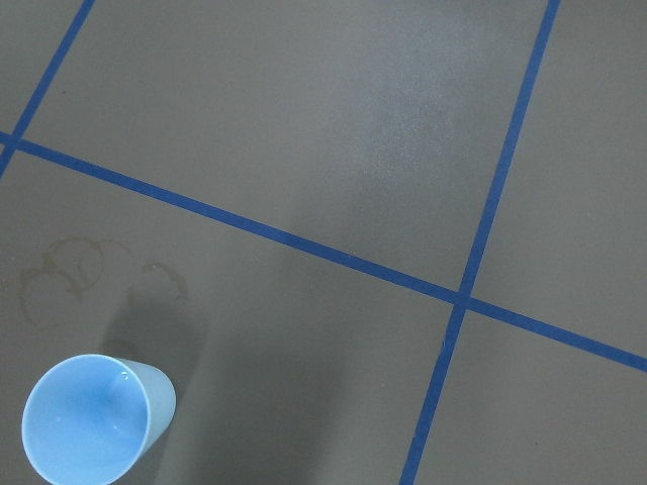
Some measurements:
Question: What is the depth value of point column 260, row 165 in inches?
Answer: 15.4 inches.

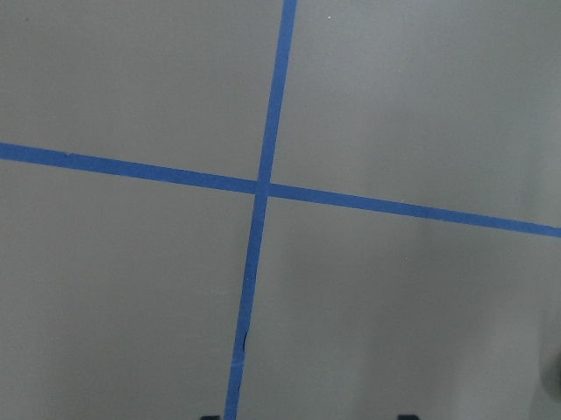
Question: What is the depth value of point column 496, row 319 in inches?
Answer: 15.5 inches.

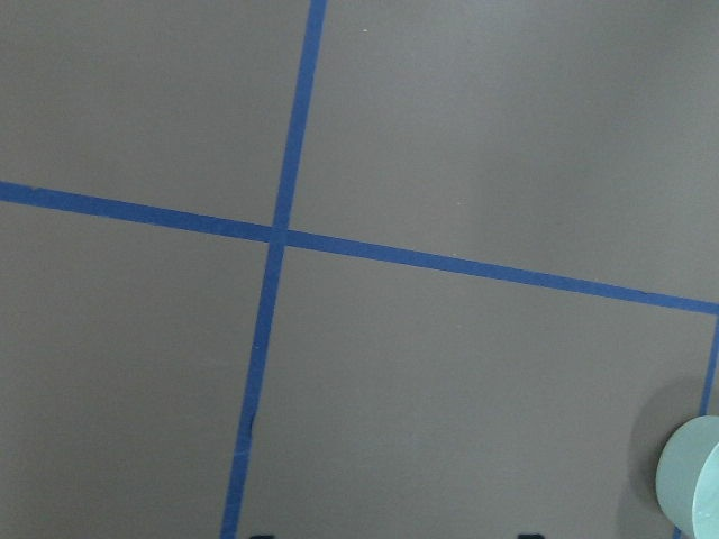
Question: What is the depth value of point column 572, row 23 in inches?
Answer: 14.9 inches.

